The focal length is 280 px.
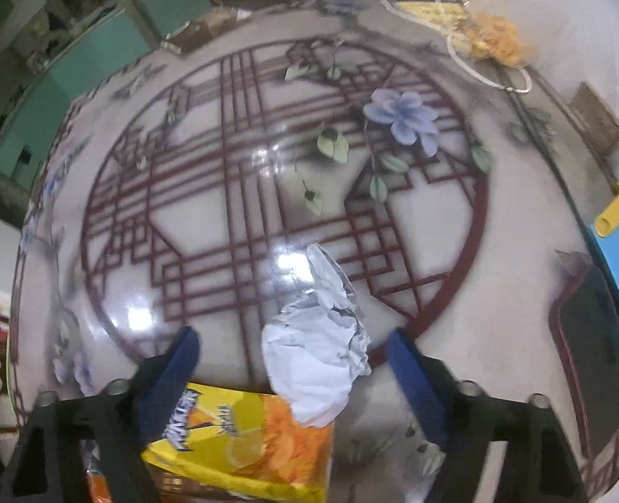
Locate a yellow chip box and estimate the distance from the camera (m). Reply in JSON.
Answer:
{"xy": [243, 450], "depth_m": 0.110}

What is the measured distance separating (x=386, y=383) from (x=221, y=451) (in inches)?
4.21

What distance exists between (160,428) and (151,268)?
0.179 metres

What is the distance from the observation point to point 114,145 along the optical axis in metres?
0.298

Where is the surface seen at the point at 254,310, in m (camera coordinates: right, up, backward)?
(-0.038, -0.041, -0.189)

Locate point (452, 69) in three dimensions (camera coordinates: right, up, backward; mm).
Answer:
(175, 219, -253)

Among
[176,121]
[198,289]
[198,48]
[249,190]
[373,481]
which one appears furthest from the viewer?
[198,48]

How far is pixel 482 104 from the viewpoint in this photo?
0.747 ft

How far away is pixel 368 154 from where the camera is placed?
0.221m

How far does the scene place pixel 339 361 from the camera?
12.6 centimetres

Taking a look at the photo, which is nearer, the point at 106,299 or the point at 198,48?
the point at 106,299

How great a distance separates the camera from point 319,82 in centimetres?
26.6

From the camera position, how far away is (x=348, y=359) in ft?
0.416

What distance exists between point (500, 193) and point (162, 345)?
30.2 centimetres

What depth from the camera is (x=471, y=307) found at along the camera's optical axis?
16.7cm

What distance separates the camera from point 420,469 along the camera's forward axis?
5.24 inches

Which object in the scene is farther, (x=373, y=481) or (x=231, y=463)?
(x=373, y=481)

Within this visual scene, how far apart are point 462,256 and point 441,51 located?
29.0cm
